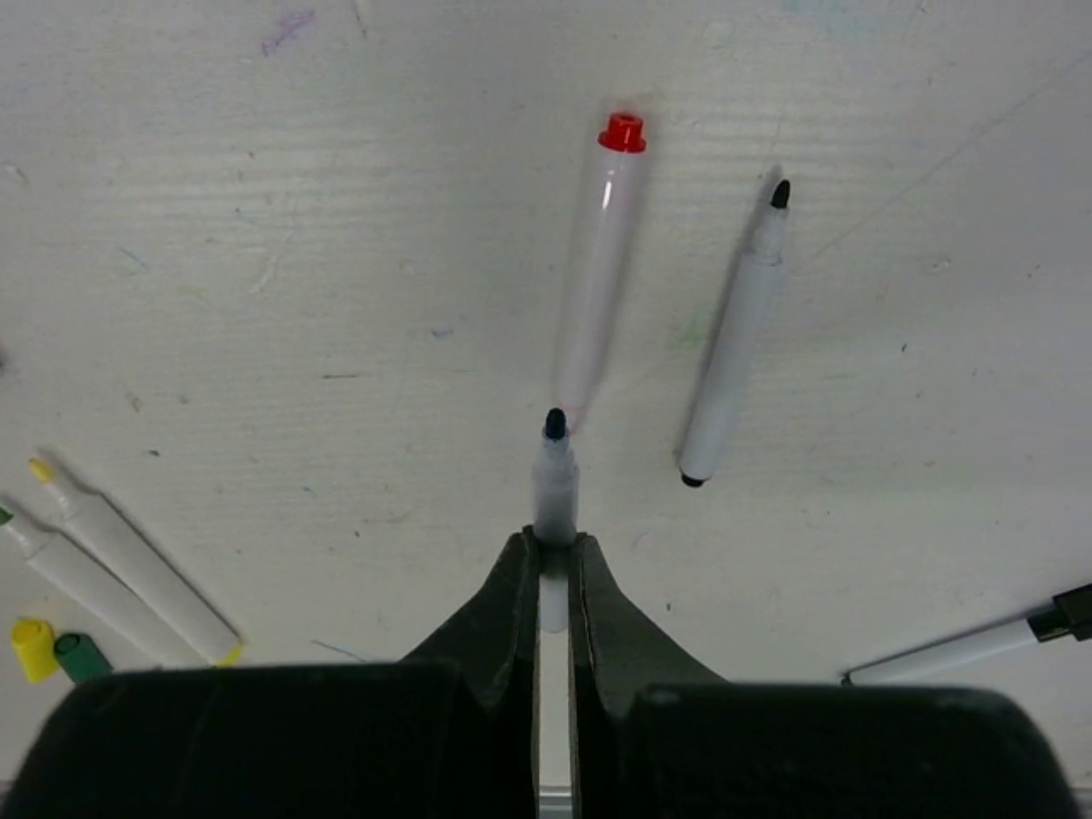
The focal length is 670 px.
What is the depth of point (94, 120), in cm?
14.0
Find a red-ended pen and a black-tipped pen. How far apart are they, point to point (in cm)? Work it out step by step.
Red-ended pen: at (598, 256), depth ~ 15.2 cm
Black-tipped pen: at (734, 342), depth ~ 16.6 cm
Offset in the image plane ~ 3.9 cm
Depth offset = 16.6 - 15.2 = 1.4 cm
Distance = sqrt(offset in the image plane**2 + depth offset**2) = sqrt(3.9**2 + 1.4**2) = 4.1 cm
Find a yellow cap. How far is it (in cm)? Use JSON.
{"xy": [31, 645], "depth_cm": 26.4}
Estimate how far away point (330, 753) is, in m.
0.035
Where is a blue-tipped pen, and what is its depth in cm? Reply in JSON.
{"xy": [553, 470], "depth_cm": 11.8}
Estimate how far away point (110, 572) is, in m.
0.241
